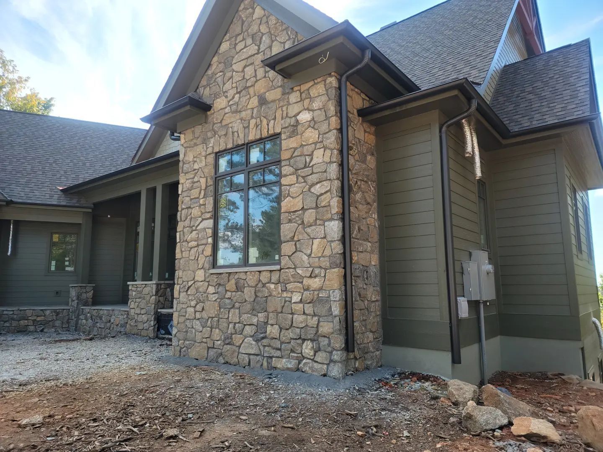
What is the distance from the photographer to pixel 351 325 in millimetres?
4934

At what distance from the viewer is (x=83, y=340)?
9234 mm

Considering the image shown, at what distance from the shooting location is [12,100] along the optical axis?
23609mm

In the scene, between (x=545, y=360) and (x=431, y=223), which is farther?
(x=545, y=360)

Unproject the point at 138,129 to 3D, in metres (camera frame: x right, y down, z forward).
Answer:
(-6.38, -3.76, 16.77)

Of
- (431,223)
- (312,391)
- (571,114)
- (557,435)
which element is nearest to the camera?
(557,435)

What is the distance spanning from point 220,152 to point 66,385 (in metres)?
3.76

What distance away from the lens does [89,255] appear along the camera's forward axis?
12023 millimetres

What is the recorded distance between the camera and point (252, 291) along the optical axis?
584cm

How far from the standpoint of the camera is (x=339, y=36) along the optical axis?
4.92 meters

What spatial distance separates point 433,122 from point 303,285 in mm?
2713

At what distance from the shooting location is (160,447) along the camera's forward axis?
324 cm

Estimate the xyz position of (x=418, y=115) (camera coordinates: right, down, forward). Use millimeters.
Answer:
(1561, -1483, 5742)

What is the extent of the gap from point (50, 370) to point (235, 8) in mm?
6071

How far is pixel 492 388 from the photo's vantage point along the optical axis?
160 inches

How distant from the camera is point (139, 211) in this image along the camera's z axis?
12859 millimetres

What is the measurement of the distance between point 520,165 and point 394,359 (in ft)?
13.0

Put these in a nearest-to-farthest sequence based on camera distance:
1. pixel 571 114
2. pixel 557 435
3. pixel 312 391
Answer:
pixel 557 435, pixel 312 391, pixel 571 114

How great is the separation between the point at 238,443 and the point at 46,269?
11.0 m

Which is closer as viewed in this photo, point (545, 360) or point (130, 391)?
point (130, 391)

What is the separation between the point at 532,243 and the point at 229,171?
493cm

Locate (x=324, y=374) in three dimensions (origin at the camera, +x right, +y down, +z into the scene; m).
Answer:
(0.26, 1.71, 4.93)
